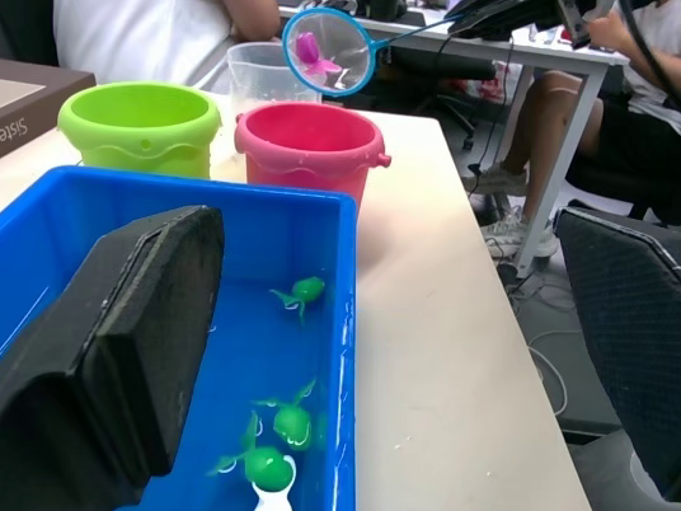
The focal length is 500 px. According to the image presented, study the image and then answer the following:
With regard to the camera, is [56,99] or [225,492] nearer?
[225,492]

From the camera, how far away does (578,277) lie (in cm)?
9.0

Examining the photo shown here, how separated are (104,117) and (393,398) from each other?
315 millimetres

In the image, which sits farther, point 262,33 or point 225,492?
point 262,33

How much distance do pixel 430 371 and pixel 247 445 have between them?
12.1 cm

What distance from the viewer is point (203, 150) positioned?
0.378 m

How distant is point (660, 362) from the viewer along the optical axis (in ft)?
0.220

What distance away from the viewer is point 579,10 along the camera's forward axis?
35.2 cm

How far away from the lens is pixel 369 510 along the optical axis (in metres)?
0.226

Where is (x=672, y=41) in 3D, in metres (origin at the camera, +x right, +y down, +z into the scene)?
(0.833, -0.537, 1.200)

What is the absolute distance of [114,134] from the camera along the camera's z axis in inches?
13.21

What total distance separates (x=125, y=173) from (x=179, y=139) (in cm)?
5.3

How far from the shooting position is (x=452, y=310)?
35.7 centimetres

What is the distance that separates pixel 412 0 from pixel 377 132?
118.1cm

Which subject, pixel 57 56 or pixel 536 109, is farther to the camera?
pixel 536 109

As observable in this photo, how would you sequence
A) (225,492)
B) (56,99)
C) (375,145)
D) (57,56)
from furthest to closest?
(57,56) > (56,99) > (375,145) > (225,492)

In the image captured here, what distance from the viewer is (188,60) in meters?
0.894

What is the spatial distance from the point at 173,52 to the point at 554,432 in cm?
87.2

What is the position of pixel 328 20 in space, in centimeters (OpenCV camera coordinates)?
(-1.1, -19.9, 41.8)

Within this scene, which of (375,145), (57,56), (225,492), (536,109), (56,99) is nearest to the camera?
(225,492)

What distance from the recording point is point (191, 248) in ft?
0.256

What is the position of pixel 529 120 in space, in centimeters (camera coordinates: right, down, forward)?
(58.7, -42.3, 152.5)

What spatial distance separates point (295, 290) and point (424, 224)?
0.169 metres
